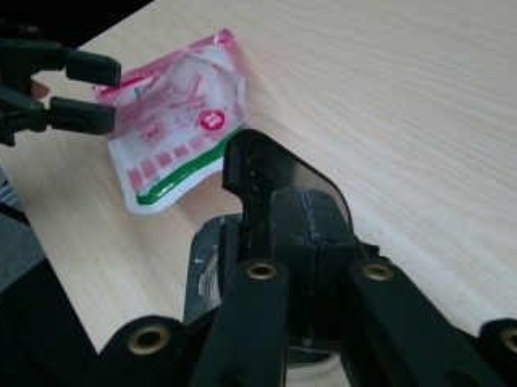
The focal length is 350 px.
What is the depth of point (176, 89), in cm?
30.9
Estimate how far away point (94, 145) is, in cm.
35.0
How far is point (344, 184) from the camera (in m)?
0.276
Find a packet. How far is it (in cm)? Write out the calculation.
Location: (178, 99)
Opposite edges: (111, 155), (245, 97)
Size in the image = sqrt((245 - 111)^2 + (155 - 97)^2) = 146 px
Real size: about 11.5 cm
Distance = focal length * real size / size in the image = 350 * 11.5 / 146 = 27.6 cm
